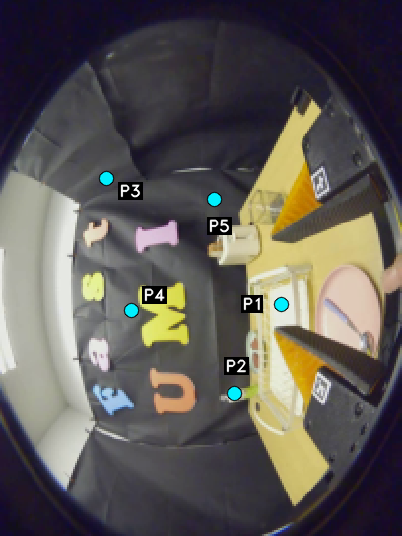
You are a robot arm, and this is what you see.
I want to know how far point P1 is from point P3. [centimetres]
I get 126.5 cm.
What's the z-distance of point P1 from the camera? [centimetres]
Approximately 48.7 cm.
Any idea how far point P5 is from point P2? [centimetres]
Close to 105.5 cm.
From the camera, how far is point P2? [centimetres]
Maybe 64.6 cm.
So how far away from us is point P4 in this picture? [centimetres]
It's about 96.9 cm away.
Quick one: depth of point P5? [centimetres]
Around 103.9 cm.
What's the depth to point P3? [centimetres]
Somewhere near 89.4 cm.
